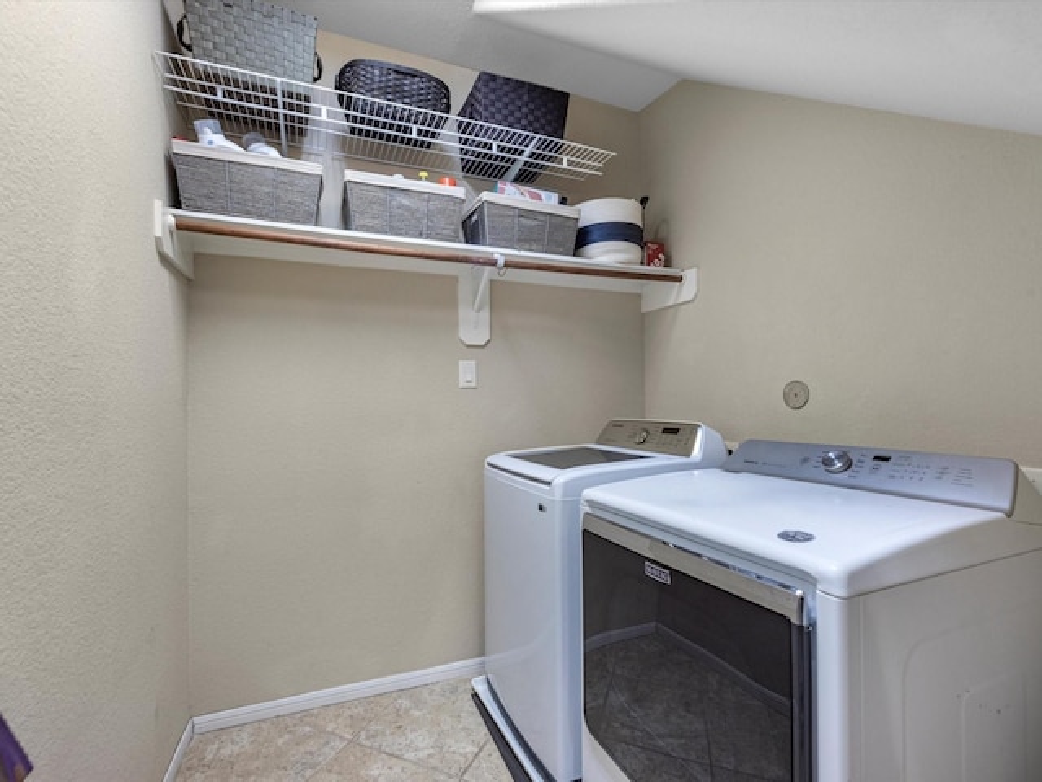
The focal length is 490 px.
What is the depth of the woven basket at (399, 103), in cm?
164.0
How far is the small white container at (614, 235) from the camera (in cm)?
196.1
